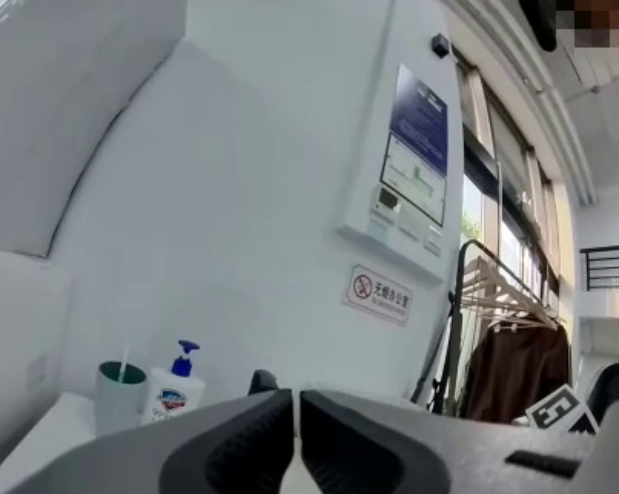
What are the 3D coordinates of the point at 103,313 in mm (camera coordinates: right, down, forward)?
(-411, 121, 351)

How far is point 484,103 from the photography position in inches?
86.60

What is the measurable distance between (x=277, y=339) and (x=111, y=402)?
1.161ft

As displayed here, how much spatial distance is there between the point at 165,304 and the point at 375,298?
543 millimetres

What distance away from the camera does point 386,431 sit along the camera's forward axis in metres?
0.06

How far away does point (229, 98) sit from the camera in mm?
554

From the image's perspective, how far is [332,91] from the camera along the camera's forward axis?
71.7cm

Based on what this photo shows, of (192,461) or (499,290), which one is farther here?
(499,290)

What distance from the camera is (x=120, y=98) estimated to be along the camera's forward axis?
0.39 metres

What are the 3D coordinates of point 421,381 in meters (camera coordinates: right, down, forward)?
(0.366, 0.418, 0.625)

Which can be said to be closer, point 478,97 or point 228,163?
point 228,163

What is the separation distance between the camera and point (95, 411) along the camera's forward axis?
21.8 centimetres

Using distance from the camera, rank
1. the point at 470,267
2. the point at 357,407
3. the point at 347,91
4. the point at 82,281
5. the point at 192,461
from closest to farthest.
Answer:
1. the point at 192,461
2. the point at 357,407
3. the point at 82,281
4. the point at 347,91
5. the point at 470,267

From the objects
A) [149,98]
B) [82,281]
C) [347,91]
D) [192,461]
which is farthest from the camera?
[347,91]

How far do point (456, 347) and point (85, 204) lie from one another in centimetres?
104.9

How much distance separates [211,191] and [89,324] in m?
0.39

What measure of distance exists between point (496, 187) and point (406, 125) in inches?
62.83

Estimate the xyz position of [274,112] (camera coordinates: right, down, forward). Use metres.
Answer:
(-0.093, -0.375, 0.605)

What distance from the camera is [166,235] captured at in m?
0.44

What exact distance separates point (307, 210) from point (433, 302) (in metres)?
0.55

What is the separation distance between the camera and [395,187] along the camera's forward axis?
2.275 ft

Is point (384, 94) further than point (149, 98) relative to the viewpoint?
Yes

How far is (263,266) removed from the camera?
52.1 cm
